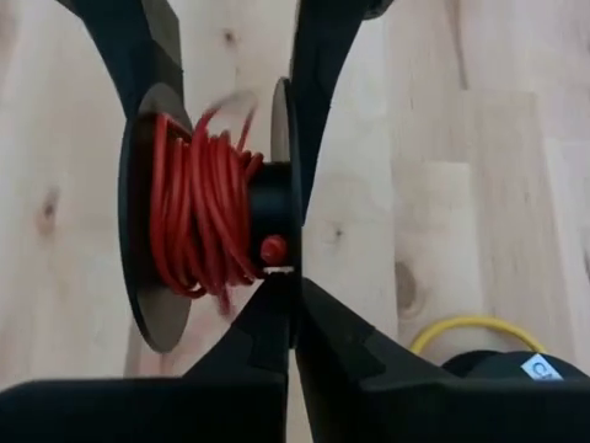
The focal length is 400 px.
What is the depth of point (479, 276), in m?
0.201
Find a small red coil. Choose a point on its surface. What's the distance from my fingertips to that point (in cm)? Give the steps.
Where the fingertips would meet: pixel (291, 291), depth ≈ 10.9 cm
Small red coil: pixel (205, 167), depth ≈ 9.5 cm
Forward = object depth - fingertip depth = 9.5 - 10.9 = -1.4 cm
Right of the fingertips ≈ -2.2 cm
Down from the fingertips ≈ -3.2 cm
Total distance = √(forward² + right² + down²) = √((-1.4)² + (-2.2)² + (-3.2)²) = 4.1 cm
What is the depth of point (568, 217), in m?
0.209
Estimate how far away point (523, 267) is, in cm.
20.2
